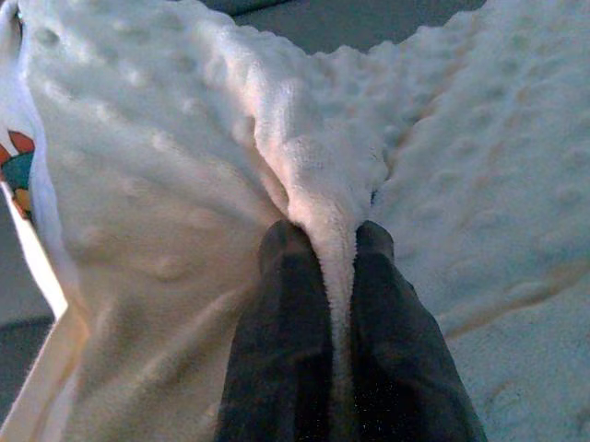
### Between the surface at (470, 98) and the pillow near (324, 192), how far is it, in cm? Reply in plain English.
Straight-line distance, the pillow near (324, 192) to the surface at (470, 98): 8.6 cm.

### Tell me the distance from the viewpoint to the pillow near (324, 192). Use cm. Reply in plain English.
The range from the camera to the pillow near (324, 192) is 8.1 cm.

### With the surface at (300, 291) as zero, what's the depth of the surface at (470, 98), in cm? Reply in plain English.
How much farther the surface at (470, 98) is than the surface at (300, 291) from the camera: 7.0 cm.

